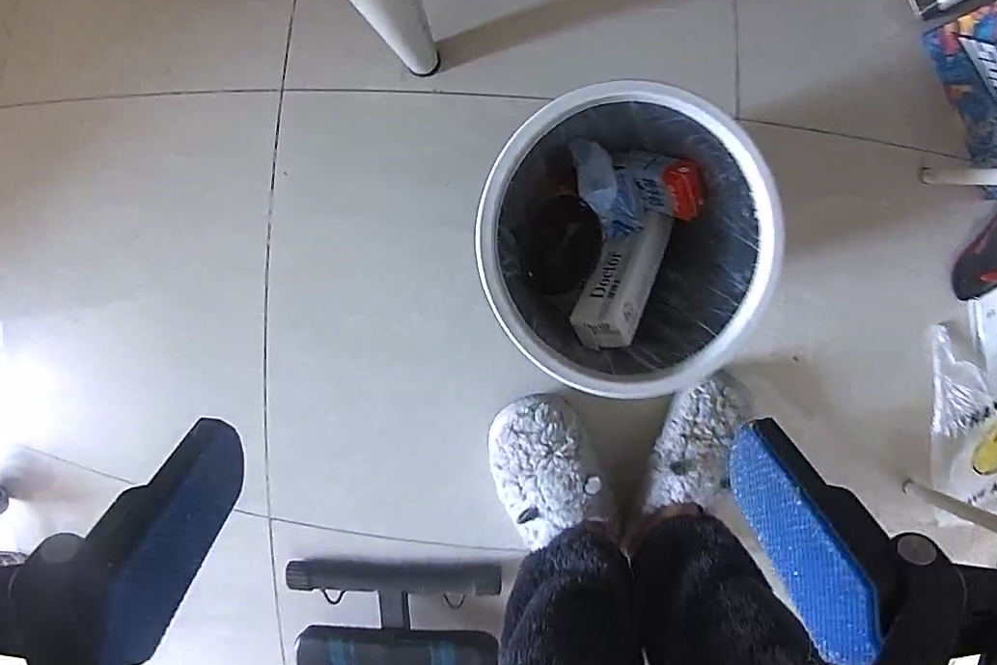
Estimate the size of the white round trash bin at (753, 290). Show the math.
Physical size ≈ 25.1 cm
Edges: (542, 371), (714, 107)
Size in pixels = sqrt((714 - 542)^2 + (371 - 107)^2) = 315 px
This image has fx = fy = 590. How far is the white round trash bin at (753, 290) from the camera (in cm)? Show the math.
Distance = focal length * physical size / size in pixels = 590 * 25.1 / 315 = 47.0 cm
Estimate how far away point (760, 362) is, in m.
0.707
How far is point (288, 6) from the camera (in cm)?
72.7
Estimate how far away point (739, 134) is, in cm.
43.7
